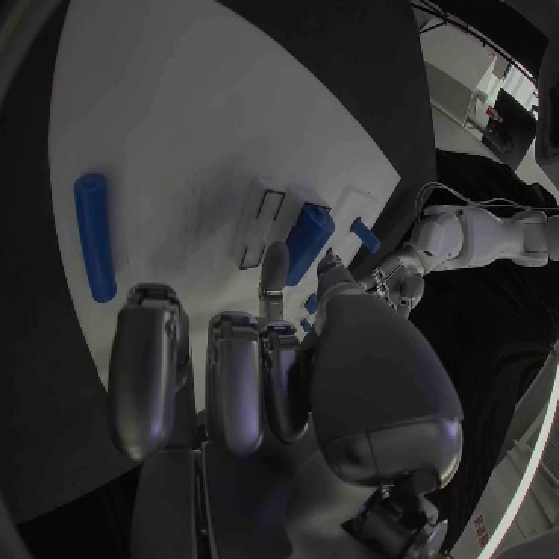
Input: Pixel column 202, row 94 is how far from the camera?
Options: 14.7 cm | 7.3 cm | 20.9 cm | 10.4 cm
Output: 7.3 cm
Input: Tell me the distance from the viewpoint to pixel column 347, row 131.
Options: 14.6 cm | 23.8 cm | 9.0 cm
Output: 14.6 cm
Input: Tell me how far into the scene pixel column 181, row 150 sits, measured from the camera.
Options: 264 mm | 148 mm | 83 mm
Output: 83 mm
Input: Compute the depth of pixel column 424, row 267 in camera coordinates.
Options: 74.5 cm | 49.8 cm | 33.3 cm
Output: 33.3 cm
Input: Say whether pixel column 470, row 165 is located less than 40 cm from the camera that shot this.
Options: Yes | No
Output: No
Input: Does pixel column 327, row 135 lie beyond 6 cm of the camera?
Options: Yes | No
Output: Yes
